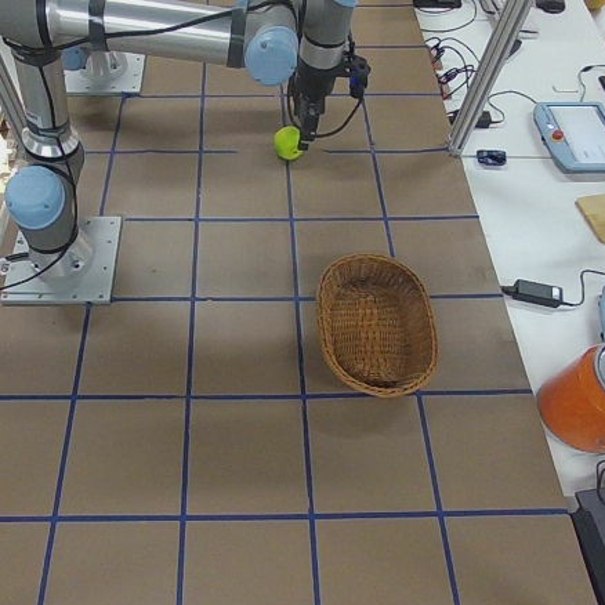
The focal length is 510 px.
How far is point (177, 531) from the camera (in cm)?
93.4
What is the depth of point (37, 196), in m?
1.03
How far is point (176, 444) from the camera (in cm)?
101.4
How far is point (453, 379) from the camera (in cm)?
108.0
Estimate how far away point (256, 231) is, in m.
1.28
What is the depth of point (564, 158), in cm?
145.8
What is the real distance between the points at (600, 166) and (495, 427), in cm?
93.5
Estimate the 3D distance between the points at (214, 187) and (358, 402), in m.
0.68
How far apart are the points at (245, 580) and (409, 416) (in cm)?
45.0
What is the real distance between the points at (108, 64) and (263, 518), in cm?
135.8
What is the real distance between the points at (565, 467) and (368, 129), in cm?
99.9
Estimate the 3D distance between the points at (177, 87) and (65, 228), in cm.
72.9
